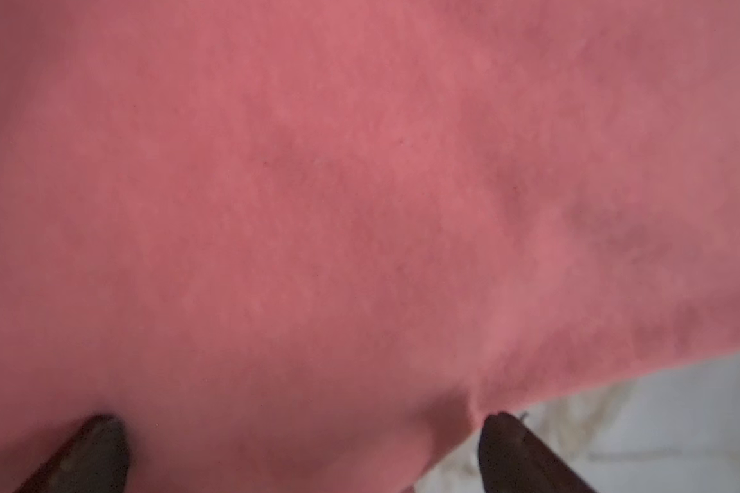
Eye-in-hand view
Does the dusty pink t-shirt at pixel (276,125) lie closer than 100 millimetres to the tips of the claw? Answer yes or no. yes
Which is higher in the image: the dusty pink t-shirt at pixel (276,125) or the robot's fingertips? the dusty pink t-shirt at pixel (276,125)
